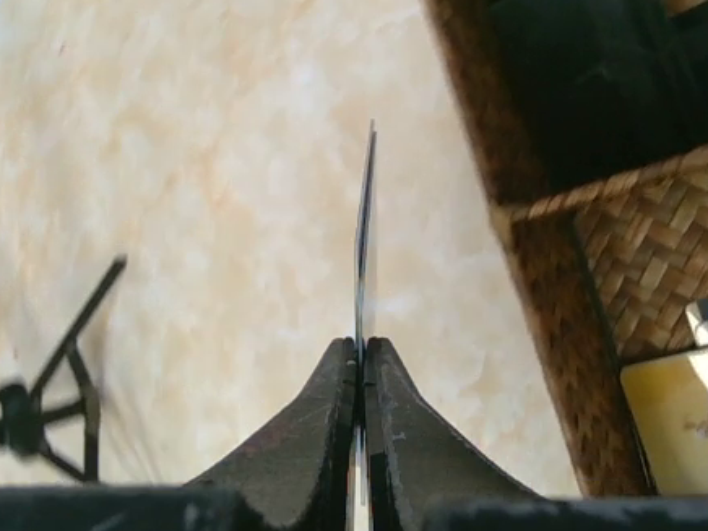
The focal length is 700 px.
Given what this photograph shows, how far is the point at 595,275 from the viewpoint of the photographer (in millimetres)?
296

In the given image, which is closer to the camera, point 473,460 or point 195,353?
point 473,460

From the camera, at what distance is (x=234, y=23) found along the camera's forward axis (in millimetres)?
393

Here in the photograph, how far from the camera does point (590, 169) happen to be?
280 mm

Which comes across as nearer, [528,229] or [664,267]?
[528,229]

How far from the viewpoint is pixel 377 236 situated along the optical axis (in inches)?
14.05

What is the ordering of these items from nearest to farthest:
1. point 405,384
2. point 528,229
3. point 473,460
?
point 473,460
point 405,384
point 528,229

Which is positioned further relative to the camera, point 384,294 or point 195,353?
point 195,353

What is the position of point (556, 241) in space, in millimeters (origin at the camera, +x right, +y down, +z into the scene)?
(81, -10, 279)

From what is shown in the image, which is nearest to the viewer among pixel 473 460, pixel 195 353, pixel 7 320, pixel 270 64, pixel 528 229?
pixel 473 460

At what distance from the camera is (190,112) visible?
0.420 m

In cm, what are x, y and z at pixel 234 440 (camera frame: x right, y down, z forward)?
(-7.2, 10.7, 43.3)

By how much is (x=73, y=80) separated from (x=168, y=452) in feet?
0.842

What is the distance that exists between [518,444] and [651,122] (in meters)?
0.157

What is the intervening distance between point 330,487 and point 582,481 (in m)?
0.180

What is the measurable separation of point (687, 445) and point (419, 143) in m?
0.177

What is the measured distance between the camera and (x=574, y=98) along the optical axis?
0.269 metres

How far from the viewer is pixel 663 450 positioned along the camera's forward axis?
282 millimetres

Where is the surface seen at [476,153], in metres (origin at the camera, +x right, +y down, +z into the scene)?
(0.042, -0.038, 0.237)

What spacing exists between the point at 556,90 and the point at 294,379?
0.711ft

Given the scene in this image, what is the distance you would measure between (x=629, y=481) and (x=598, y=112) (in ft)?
0.471

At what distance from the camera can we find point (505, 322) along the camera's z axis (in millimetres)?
324

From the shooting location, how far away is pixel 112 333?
48.5 centimetres
